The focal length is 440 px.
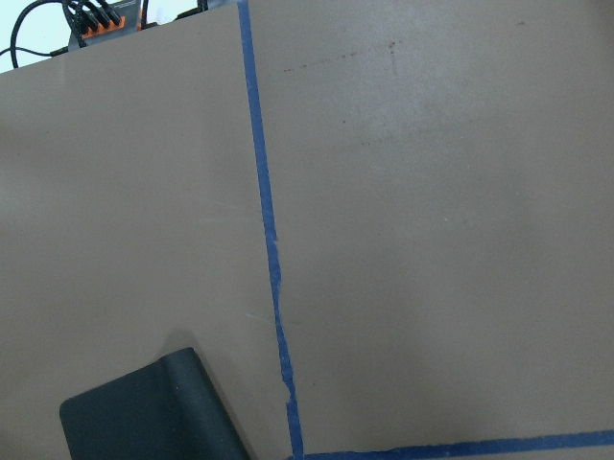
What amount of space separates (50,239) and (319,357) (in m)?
0.28

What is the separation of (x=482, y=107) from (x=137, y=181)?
307 millimetres

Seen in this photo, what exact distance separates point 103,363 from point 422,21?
0.41m

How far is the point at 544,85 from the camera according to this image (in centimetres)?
34.3

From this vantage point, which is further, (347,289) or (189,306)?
(189,306)

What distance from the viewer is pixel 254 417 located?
1.190 feet

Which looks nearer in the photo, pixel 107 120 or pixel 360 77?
pixel 360 77

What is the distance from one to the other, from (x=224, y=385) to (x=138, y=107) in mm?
267

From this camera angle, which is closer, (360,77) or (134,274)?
(360,77)

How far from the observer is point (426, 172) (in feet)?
1.16

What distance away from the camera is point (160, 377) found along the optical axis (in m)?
0.38

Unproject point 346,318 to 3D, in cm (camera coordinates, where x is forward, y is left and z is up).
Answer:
(35.6, -3.1, -7.2)

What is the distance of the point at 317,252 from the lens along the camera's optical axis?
36.7cm

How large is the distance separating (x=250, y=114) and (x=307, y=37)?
0.08m

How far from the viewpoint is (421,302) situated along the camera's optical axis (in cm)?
34.5

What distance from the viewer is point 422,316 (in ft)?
1.13

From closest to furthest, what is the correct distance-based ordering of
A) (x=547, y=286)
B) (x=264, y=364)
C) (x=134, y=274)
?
(x=547, y=286), (x=264, y=364), (x=134, y=274)

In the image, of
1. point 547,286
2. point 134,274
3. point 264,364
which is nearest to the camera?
point 547,286

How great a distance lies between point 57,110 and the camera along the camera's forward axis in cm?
44.1

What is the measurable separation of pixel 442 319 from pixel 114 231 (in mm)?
299

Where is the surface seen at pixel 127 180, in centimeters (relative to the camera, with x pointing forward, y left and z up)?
(41.5, 16.9, 4.5)

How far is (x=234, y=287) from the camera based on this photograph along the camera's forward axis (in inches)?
14.94

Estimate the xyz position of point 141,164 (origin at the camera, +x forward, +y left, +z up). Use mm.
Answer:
(413, 155, 60)
